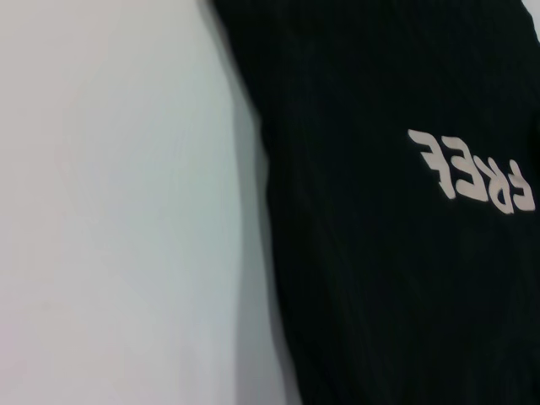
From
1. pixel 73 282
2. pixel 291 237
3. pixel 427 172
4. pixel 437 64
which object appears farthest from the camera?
pixel 437 64

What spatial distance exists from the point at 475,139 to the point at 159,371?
322 millimetres

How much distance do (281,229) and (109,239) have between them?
0.082m

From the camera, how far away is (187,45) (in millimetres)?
267

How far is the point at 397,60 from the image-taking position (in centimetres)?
38.7

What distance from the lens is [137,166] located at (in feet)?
0.724

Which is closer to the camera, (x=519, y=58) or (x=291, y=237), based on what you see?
(x=291, y=237)

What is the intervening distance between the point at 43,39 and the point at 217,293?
12.9cm

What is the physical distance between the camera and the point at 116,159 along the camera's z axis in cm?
21.6

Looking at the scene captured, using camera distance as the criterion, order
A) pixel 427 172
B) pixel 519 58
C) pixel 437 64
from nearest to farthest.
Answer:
pixel 427 172, pixel 437 64, pixel 519 58

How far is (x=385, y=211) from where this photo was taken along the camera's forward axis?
0.967ft

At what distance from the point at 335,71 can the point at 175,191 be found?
15.0 centimetres

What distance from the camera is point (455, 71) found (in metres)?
0.437

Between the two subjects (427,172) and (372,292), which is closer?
(372,292)

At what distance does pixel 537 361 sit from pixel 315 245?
0.201 metres

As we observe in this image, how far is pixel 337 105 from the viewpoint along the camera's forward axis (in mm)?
309

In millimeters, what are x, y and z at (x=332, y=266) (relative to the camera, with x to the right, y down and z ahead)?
(32, 28, 238)

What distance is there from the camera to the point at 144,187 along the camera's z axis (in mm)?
219

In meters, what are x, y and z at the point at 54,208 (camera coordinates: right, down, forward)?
(-0.078, 0.001, 0.192)

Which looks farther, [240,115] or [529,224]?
[529,224]

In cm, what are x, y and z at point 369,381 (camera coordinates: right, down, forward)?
(4.5, 7.5, 22.1)

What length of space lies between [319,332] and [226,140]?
0.103 meters

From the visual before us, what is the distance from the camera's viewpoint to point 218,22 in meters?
0.289
